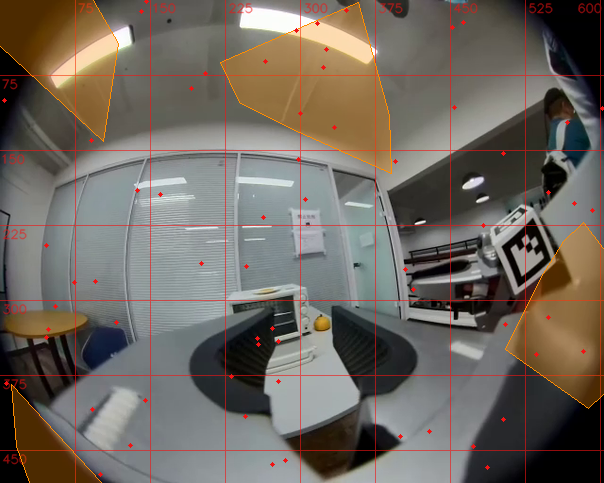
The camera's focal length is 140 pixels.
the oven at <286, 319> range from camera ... 0.71 meters
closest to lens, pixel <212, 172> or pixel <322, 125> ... pixel <212, 172>
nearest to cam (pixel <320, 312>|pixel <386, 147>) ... pixel <320, 312>
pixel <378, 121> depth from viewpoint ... 1.99 meters
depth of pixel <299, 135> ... 1.63 meters
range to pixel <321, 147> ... 1.71 meters
